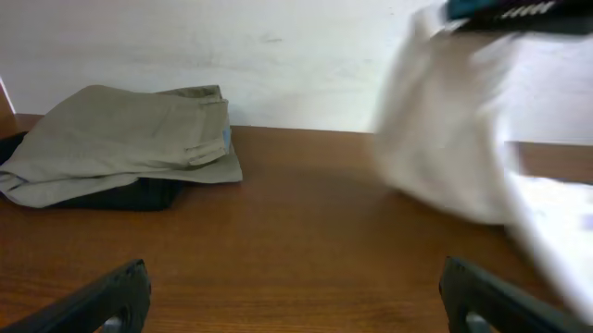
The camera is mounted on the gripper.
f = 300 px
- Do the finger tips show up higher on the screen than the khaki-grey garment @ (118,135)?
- no
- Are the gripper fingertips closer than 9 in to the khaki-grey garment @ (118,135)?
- no
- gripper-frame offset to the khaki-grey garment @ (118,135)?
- left 9.9 in / down 2.8 in / forward 12.8 in
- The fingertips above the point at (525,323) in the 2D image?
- yes
